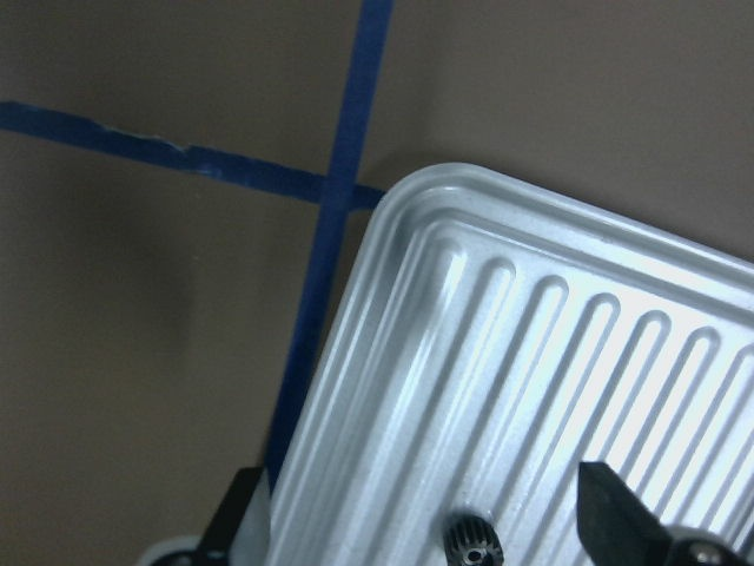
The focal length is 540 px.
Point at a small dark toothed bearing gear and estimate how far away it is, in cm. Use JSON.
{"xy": [471, 546], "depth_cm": 20.2}
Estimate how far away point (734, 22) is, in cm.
17.8
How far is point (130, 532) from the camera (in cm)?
21.2
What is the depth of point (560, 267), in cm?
19.1
